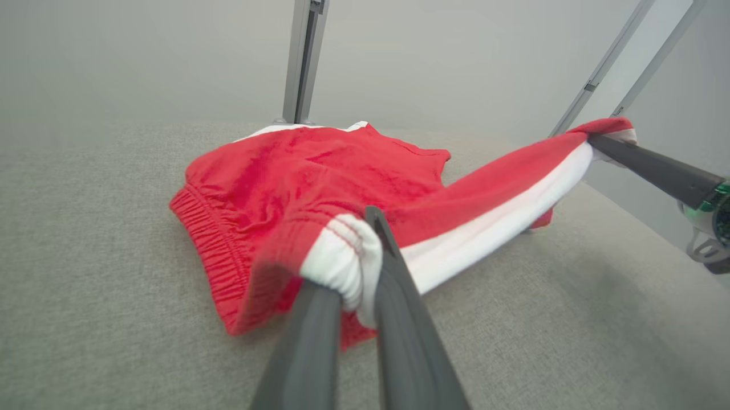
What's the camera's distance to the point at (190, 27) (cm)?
46.9
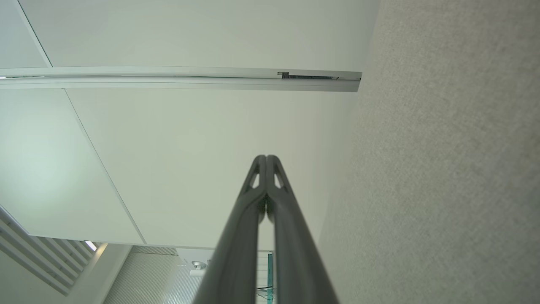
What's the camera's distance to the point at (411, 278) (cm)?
19.7
